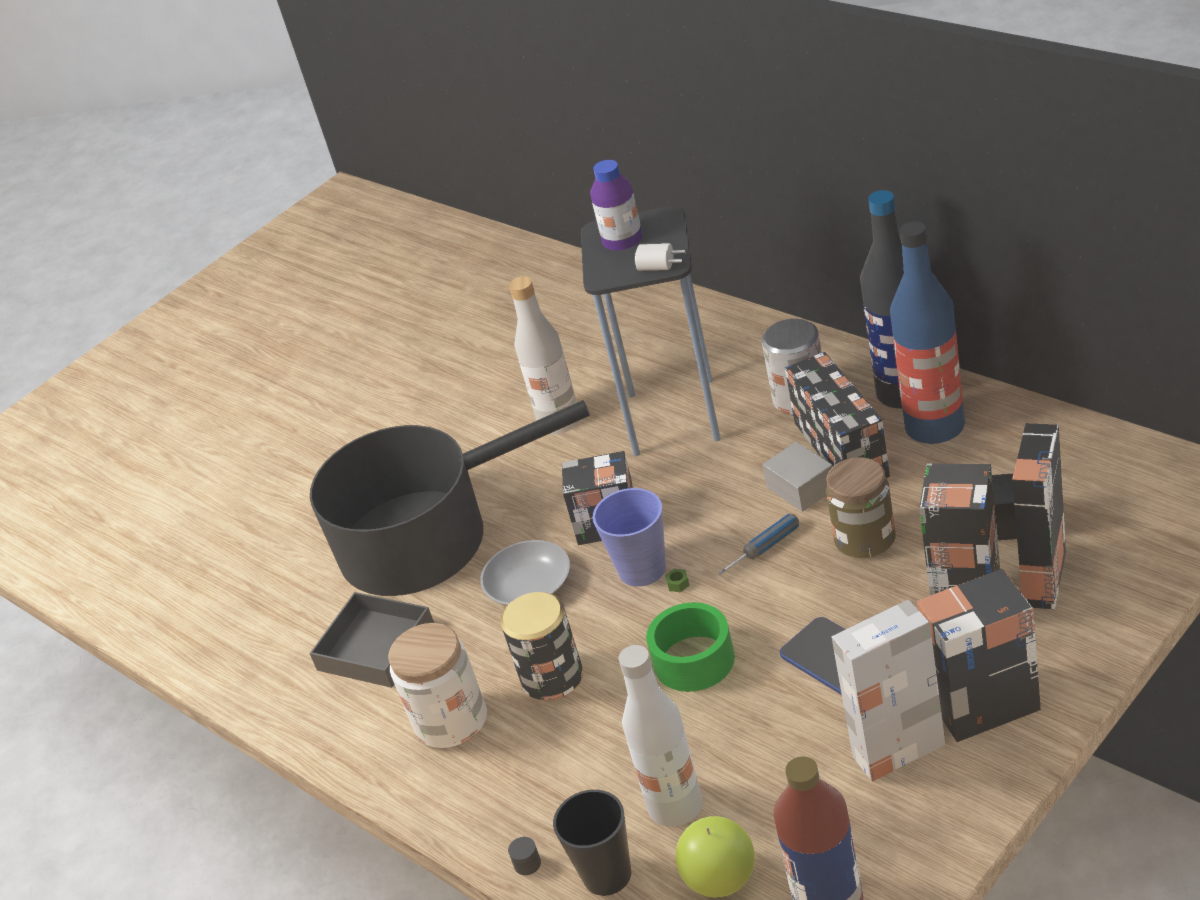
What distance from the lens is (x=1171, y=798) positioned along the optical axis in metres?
2.62

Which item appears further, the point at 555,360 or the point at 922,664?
the point at 555,360

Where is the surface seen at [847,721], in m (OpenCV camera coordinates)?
(0.258, 0.283, 1.882)

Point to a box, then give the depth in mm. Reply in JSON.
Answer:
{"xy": [983, 654], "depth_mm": 1839}

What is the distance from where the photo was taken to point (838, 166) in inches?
90.57

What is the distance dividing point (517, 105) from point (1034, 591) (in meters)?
1.12

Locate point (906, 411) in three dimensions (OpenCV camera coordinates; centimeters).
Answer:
(38.5, -4.8, 227.0)

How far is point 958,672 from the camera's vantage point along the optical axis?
6.050 ft

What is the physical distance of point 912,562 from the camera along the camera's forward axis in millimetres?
2125

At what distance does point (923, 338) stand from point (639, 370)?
0.48 metres

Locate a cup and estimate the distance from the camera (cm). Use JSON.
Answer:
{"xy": [591, 828], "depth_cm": 186.4}

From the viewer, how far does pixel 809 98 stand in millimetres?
2261

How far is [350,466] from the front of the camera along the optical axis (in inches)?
92.48

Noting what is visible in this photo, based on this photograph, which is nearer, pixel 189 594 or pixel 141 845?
pixel 189 594

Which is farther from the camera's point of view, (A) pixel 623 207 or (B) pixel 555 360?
(B) pixel 555 360

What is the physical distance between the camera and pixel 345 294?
111.22 inches

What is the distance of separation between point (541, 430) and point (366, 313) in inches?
24.42

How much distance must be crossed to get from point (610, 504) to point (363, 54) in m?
1.04

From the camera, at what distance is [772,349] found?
7.592 ft
